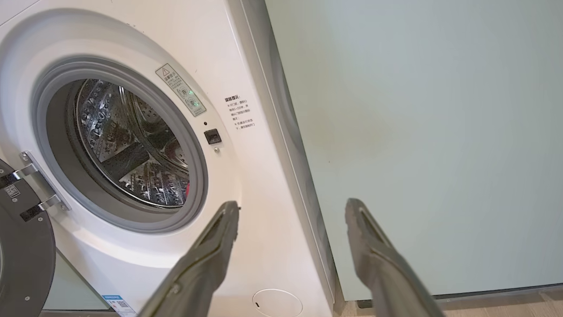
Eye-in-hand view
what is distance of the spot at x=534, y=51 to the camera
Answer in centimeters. 28.8 cm.
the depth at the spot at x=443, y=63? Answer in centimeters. 30.8 cm.
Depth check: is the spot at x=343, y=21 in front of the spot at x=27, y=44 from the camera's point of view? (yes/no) Yes.
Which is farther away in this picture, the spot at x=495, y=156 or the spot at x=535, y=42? The spot at x=495, y=156.
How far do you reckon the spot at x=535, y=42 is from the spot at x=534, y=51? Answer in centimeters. 1.0 cm.
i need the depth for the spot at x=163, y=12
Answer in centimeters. 32.5 cm.
